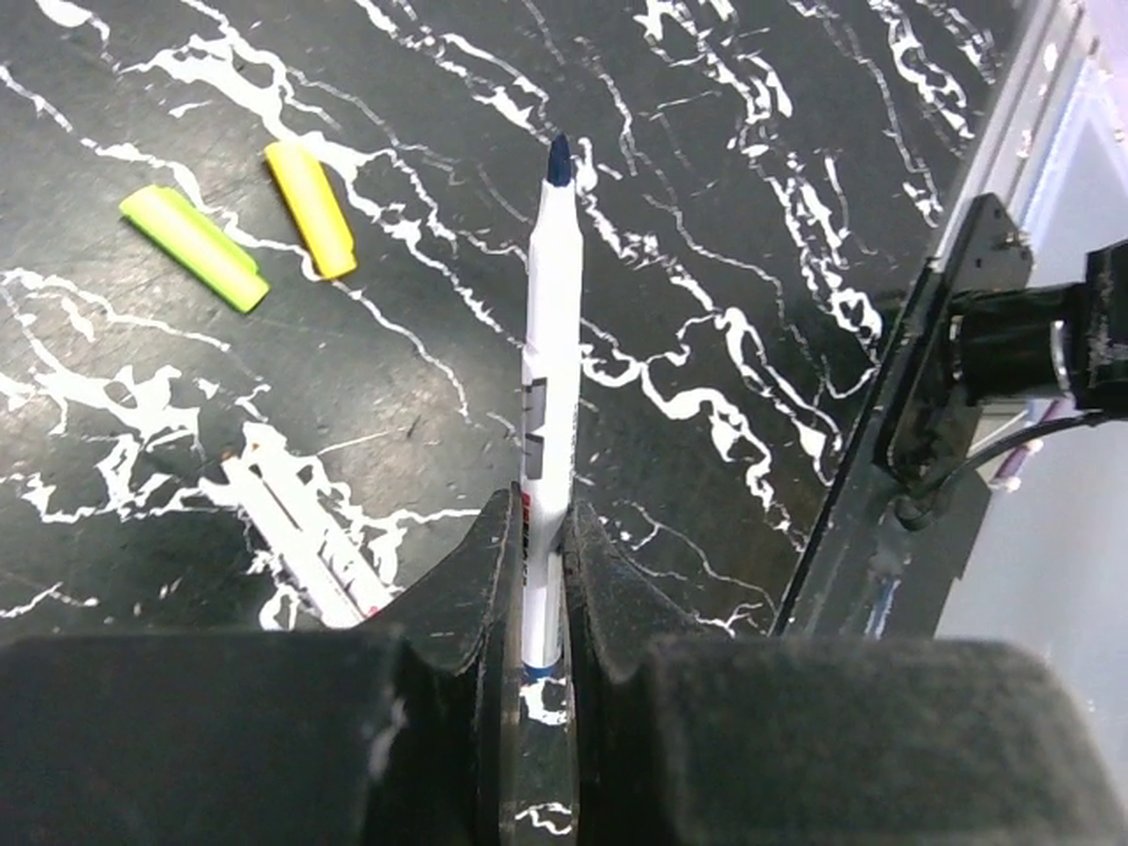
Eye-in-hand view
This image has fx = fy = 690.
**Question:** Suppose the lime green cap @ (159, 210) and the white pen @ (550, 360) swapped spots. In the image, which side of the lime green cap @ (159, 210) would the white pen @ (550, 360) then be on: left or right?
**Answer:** left

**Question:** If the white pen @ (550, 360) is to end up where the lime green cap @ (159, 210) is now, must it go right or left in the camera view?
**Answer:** left

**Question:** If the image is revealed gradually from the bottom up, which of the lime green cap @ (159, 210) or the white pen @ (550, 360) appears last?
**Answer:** the lime green cap

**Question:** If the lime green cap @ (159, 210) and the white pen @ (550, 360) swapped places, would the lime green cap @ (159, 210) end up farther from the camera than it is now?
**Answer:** no

